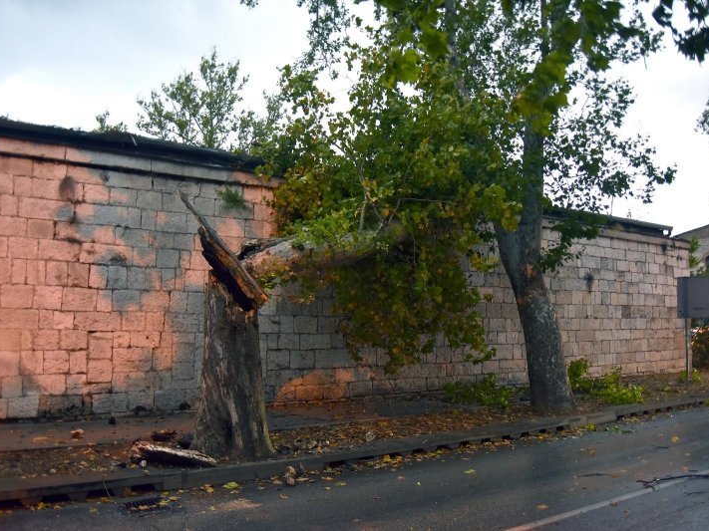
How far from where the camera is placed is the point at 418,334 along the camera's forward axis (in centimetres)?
1214

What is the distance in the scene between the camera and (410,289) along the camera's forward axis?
11966 millimetres

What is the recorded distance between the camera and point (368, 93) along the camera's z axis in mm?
10529

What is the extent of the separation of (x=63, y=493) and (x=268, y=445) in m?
2.51

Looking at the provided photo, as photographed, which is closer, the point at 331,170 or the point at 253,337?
the point at 253,337

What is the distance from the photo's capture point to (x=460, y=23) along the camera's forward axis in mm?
12249

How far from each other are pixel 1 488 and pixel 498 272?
12018mm

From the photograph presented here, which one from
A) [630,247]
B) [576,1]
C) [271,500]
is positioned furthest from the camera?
[630,247]

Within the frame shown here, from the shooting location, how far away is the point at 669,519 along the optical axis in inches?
238

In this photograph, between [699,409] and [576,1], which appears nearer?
[576,1]

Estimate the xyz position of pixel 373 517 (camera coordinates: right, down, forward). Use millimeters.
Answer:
(168, 2248, 6208)

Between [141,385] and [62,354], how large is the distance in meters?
1.29

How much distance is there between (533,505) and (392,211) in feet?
17.3

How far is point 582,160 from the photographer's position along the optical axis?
12.3 metres

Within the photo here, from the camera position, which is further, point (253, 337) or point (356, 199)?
point (356, 199)

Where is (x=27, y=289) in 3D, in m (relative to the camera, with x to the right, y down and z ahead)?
(-4.68, 0.34, 9.87)

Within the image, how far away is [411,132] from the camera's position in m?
10.6

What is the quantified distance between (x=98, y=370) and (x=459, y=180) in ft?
20.2

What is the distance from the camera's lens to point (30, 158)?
32.8ft

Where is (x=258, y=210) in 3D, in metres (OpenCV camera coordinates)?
(-1.70, -0.97, 12.31)

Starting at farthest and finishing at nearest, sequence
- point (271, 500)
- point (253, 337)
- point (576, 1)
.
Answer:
point (253, 337), point (271, 500), point (576, 1)

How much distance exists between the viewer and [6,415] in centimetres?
957

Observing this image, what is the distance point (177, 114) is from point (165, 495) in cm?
2422
